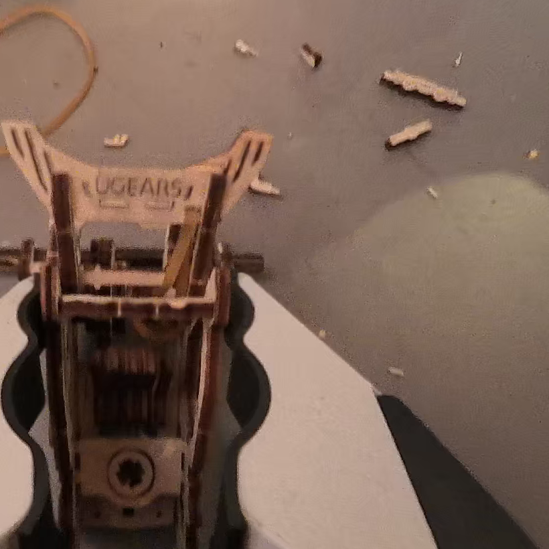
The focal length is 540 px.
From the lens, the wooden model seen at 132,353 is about 13.3 centimeters away.
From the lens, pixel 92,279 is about 12.4 centimeters away.
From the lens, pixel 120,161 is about 19.4 centimeters away.
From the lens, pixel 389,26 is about 25.3 centimeters away.
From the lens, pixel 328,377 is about 10.0 centimeters away.
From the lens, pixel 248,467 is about 7.7 centimeters away.
